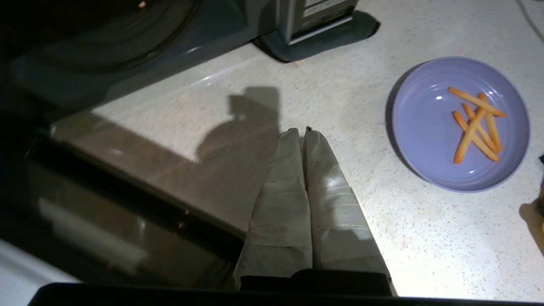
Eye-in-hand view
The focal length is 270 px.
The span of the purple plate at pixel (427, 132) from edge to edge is 7.7in.
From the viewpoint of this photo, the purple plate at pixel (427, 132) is 15.5in away.
